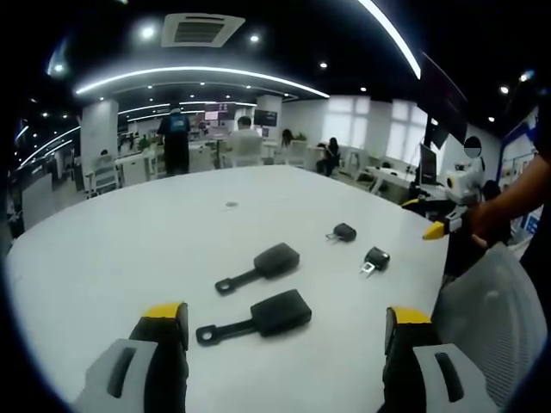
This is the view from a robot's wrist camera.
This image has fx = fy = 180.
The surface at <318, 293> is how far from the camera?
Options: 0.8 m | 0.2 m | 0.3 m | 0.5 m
0.3 m
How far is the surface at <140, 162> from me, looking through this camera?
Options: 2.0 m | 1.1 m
2.0 m
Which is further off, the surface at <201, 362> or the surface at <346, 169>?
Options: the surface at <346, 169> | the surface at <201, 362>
the surface at <346, 169>
